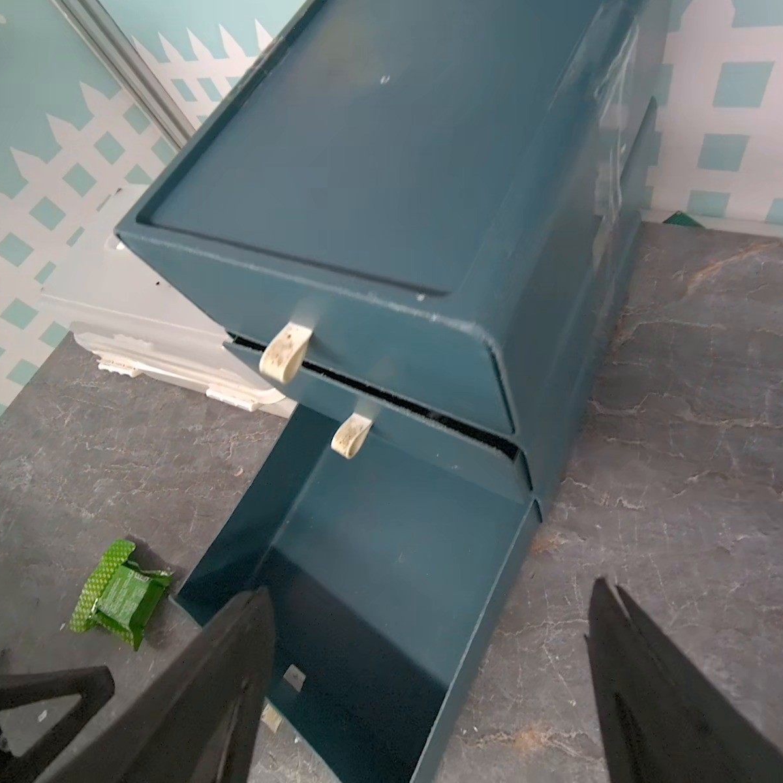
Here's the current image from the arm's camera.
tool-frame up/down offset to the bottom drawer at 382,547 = Down: 6.3 inches
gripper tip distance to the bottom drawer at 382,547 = 9.5 inches
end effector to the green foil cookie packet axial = 7.1 inches
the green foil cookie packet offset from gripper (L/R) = Left: 9.7 inches
